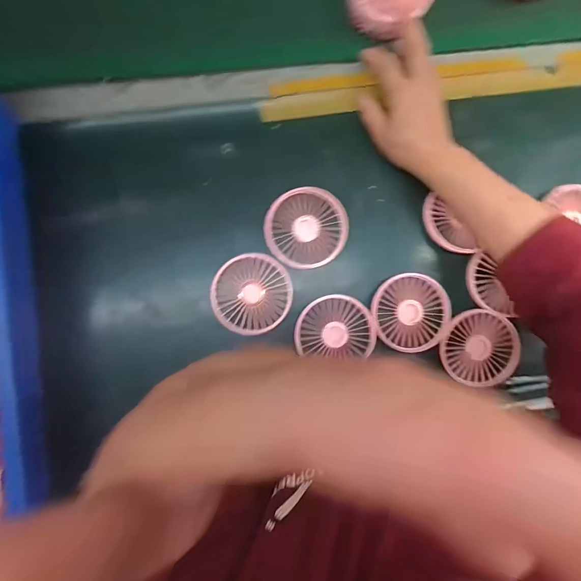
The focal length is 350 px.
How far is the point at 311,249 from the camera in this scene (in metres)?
0.400

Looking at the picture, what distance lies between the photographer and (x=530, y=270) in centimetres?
33.0

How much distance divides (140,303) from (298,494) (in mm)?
263

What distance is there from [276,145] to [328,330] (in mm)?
301

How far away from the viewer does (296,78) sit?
40.1 cm

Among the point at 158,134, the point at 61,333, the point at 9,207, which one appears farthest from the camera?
the point at 158,134

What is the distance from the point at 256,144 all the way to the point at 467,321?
37.0cm

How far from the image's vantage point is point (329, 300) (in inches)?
15.74

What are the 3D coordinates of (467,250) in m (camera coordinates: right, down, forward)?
(0.203, -0.046, 0.402)

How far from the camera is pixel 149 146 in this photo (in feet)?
1.413

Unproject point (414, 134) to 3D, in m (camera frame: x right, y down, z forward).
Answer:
(0.134, -0.169, 0.378)

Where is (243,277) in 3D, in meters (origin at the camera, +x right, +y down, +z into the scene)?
(-0.052, -0.014, 0.387)

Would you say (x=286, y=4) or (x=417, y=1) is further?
(x=286, y=4)

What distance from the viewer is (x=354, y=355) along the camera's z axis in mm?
406

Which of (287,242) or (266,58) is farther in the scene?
(266,58)

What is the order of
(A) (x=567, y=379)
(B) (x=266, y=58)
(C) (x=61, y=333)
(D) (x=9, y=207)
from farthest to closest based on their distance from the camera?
(B) (x=266, y=58), (C) (x=61, y=333), (D) (x=9, y=207), (A) (x=567, y=379)

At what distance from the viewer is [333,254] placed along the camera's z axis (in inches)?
15.61

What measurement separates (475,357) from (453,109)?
11.75 inches

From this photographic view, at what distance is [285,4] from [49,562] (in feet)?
2.141

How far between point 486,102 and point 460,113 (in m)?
0.028

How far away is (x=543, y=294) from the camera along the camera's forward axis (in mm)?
323

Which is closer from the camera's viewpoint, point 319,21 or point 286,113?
point 286,113

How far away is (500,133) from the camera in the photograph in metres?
0.421
